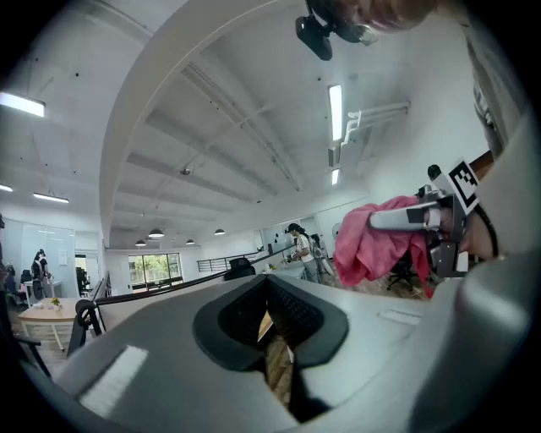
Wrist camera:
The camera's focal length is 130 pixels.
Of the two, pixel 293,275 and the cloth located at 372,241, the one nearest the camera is the cloth located at 372,241.
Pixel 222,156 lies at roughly 10.1 feet from the camera.
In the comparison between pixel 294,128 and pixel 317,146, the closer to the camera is pixel 294,128.
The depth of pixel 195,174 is 12.0 feet.
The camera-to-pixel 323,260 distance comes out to 7.4 feet.
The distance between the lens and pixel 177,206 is 16.4 feet.
